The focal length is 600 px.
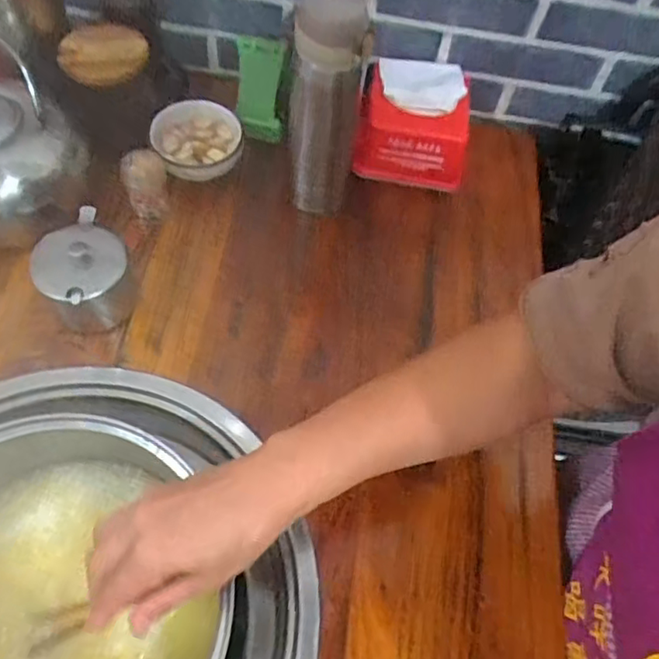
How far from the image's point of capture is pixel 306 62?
0.48 metres

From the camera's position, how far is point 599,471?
20.75 inches

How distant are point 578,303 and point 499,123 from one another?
1.531ft

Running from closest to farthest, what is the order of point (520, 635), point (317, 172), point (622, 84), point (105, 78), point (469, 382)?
1. point (469, 382)
2. point (520, 635)
3. point (105, 78)
4. point (317, 172)
5. point (622, 84)

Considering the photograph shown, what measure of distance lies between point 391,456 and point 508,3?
1.648 feet

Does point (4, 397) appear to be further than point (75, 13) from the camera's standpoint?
No

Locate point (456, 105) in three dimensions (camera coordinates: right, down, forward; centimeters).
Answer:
(14.1, -24.8, 66.0)

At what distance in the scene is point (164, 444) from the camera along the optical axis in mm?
444

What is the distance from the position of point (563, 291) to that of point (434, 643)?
288 millimetres

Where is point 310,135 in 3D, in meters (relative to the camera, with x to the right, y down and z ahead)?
(-0.018, -0.186, 0.570)

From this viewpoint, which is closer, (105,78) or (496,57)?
(105,78)

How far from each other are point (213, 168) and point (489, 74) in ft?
1.12

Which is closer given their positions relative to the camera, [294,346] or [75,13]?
[294,346]

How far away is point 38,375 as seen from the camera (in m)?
0.53

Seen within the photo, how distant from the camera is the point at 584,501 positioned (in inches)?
20.85

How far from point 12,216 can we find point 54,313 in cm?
9.7

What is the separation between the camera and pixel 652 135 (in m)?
0.69

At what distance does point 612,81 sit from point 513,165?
0.467 ft

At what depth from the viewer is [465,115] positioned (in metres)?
0.67

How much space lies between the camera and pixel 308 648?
17.86 inches

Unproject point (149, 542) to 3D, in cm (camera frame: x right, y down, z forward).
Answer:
(-10.3, 12.1, 34.8)

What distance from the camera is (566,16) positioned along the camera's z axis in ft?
2.03

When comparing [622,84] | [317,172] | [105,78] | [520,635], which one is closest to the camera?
[520,635]
